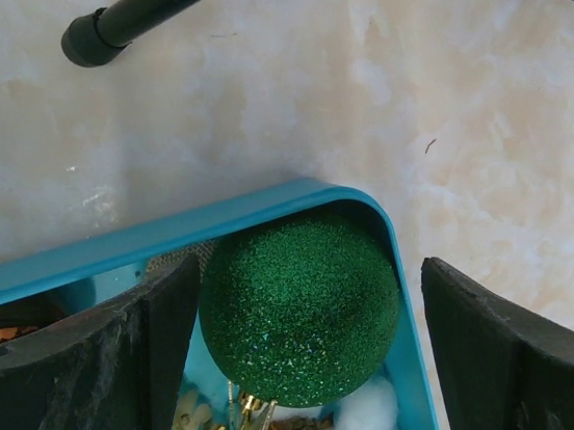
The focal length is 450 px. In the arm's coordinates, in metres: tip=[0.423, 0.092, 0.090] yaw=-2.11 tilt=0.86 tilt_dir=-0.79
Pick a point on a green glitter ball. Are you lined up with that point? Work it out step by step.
Green glitter ball: at (301, 293)
Where the gripper would land if lowered straight down: (305, 261)
Error right in the image ≈ -0.003 m
Error up in the image ≈ -0.011 m
Image right, in the arm's axes = (cos(yaw), sin(yaw)) = (cos(-2.11), sin(-2.11)) = (-0.513, -0.858)
Image up, in the arm's axes = (-sin(yaw), cos(yaw)) = (0.858, -0.513)
Move = error right * image right + error up * image up = -0.003 * (-0.513, -0.858) + (-0.011) * (0.858, -0.513) = (-0.008, 0.008) m
Goal = tip + move = (0.423, 0.092) + (-0.008, 0.008) = (0.415, 0.100) m
Distance to move = sqrt((-0.008)^2 + 0.008^2) = 0.011 m
Lined up (within 0.02 m)? 0.011 < 0.02, so yes
